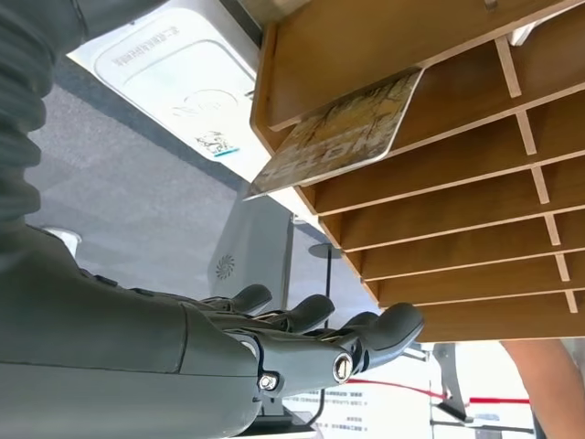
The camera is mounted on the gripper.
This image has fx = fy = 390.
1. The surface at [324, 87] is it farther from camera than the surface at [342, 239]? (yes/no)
no
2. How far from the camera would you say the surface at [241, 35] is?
Approximately 18.8 cm.
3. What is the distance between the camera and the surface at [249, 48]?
Estimated at 19.3 cm.
